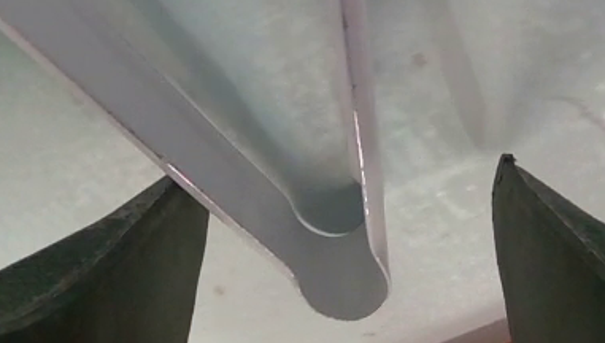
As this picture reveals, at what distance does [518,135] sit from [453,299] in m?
0.060

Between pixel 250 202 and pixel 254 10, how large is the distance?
0.047 meters

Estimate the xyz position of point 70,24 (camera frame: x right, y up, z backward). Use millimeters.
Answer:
(-43, 27, -128)

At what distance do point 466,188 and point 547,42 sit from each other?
0.139 ft

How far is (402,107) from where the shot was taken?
144 mm

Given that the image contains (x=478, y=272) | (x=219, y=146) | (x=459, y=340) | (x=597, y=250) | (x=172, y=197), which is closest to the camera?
(x=597, y=250)

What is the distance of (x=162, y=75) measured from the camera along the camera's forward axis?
0.452ft

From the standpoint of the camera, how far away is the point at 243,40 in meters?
0.132

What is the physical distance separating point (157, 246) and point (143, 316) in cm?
1.1

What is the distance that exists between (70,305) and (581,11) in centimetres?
10.3

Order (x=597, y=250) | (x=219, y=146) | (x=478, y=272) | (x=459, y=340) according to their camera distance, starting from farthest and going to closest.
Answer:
(x=459, y=340), (x=478, y=272), (x=219, y=146), (x=597, y=250)

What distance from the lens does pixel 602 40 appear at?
132 mm

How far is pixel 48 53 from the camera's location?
0.422 feet

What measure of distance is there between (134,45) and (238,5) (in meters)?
0.022

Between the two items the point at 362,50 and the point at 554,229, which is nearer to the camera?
the point at 554,229

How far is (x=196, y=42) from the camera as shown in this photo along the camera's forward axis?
132 mm

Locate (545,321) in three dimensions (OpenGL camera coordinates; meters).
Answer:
(0.039, -0.024, -0.109)

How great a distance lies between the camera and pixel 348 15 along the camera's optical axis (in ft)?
0.420

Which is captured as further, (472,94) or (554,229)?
(472,94)

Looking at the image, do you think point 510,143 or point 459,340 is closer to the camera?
point 510,143

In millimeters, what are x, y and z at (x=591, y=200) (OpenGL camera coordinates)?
(71, -7, -164)

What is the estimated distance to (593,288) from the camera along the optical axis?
0.088 meters

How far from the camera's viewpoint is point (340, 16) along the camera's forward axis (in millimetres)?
128
